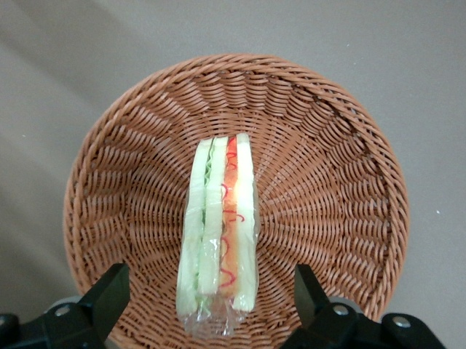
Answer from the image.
The horizontal and vertical correction to target the basket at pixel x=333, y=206 is 110 mm to the right and 5 mm up.
The axial distance from the jaws to the basket is 116 mm.
